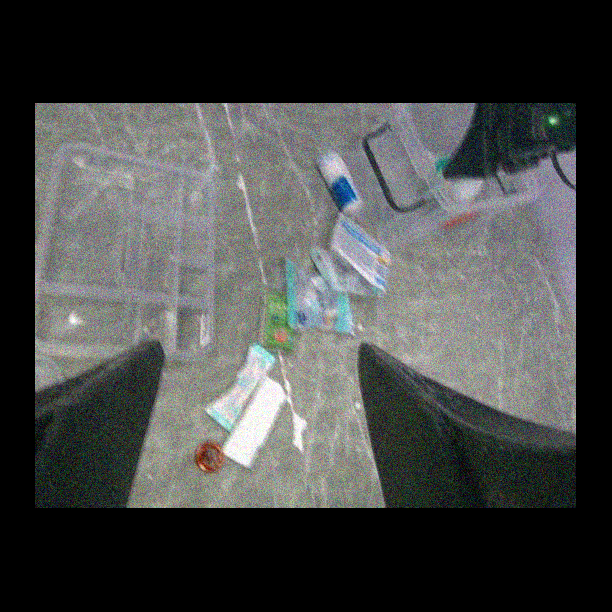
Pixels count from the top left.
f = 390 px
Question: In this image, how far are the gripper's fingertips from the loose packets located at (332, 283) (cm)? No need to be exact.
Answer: 30 centimetres

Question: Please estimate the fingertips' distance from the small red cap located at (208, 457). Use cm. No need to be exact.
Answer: 24 centimetres

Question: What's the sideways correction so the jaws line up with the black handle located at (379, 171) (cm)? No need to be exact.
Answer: 12 centimetres right

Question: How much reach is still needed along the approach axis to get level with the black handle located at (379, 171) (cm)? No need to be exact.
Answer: 35 centimetres

